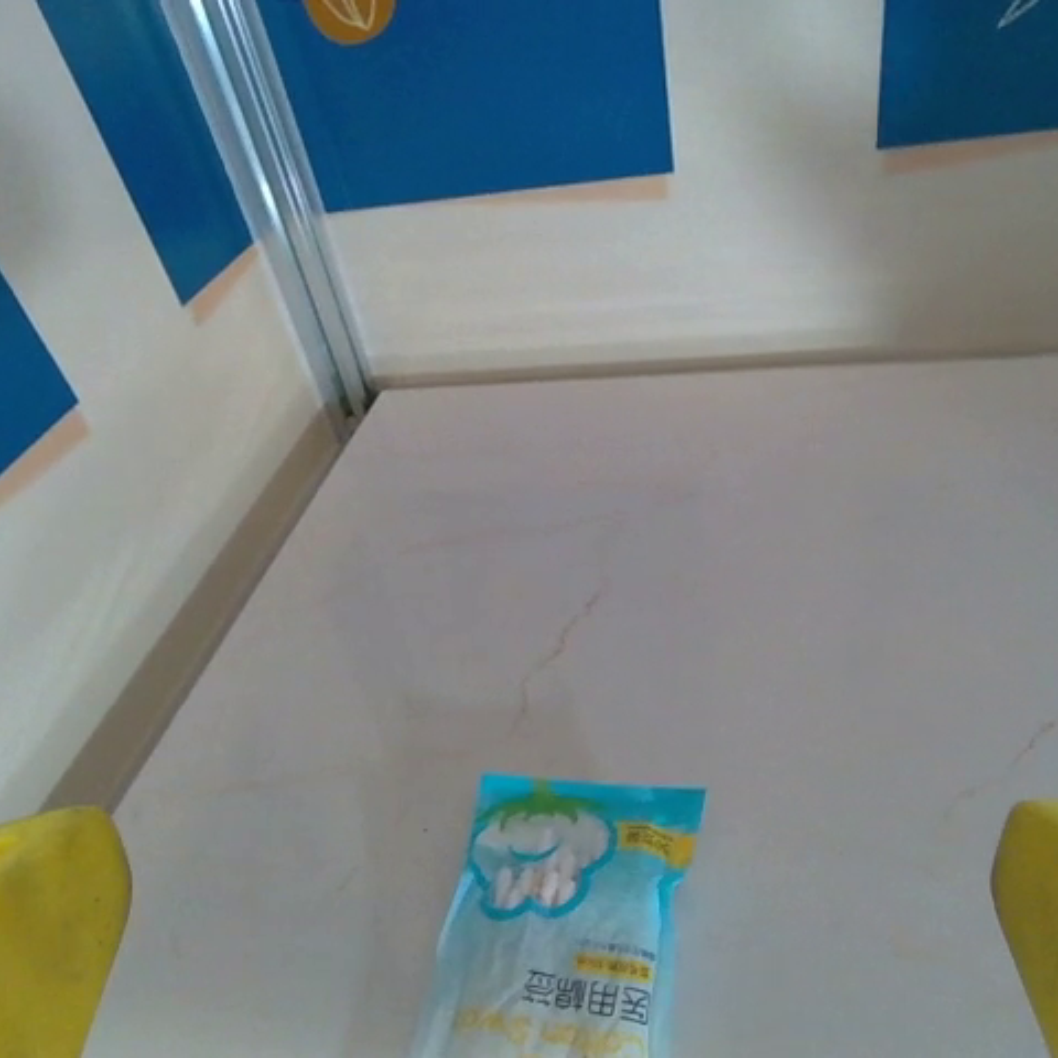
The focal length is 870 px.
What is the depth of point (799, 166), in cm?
54.2
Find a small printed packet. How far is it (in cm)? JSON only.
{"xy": [552, 924], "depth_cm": 30.2}
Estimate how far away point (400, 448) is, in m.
0.603
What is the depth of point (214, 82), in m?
0.541
